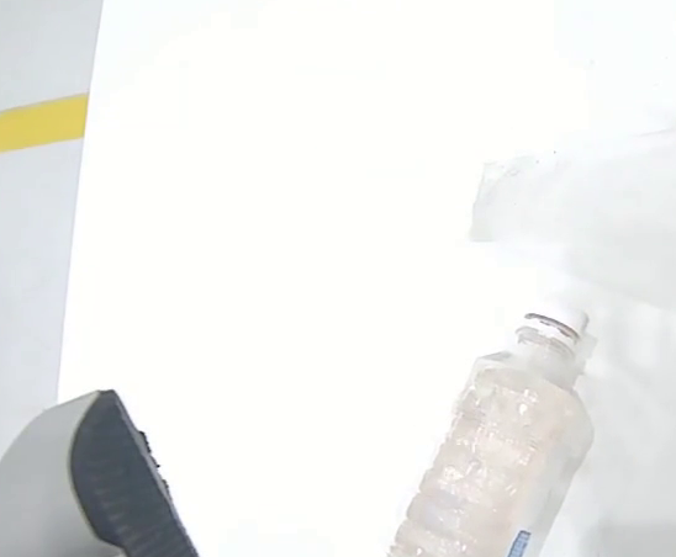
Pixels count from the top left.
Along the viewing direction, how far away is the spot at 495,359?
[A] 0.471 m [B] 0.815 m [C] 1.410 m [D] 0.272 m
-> D
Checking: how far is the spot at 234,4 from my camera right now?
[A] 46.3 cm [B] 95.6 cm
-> A
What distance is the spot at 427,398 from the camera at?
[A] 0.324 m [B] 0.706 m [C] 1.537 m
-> A
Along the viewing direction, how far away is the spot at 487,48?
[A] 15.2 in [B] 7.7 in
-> A
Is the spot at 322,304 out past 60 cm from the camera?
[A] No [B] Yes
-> A
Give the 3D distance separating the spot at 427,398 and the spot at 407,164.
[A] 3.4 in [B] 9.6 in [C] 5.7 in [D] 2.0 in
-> C
